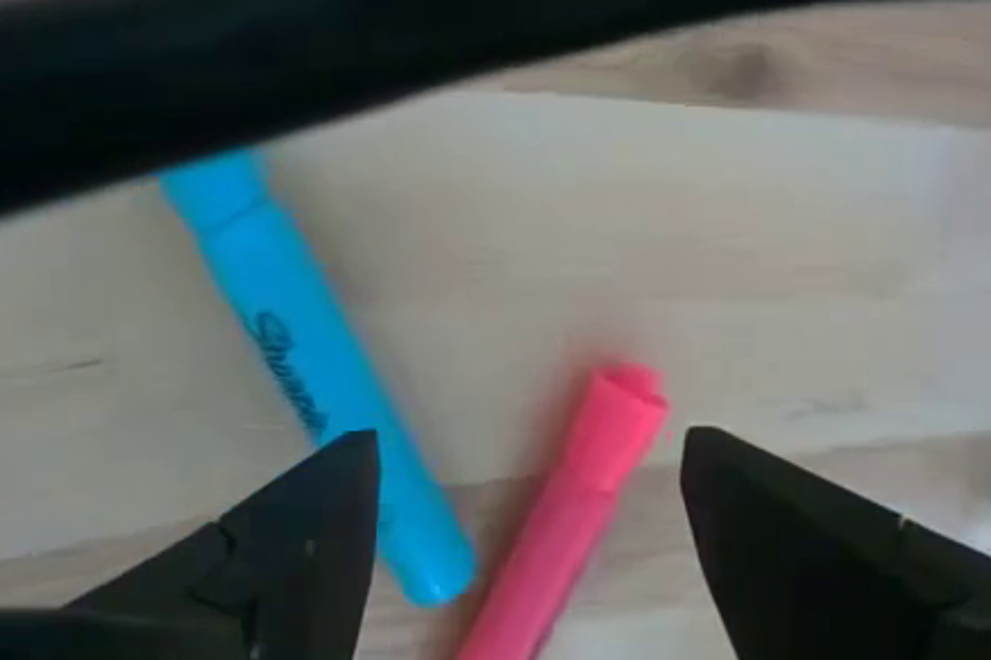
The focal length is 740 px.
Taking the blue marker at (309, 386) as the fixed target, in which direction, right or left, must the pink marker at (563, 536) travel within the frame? left
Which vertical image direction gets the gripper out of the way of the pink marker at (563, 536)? up
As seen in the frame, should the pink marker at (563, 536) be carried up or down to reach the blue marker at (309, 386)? up
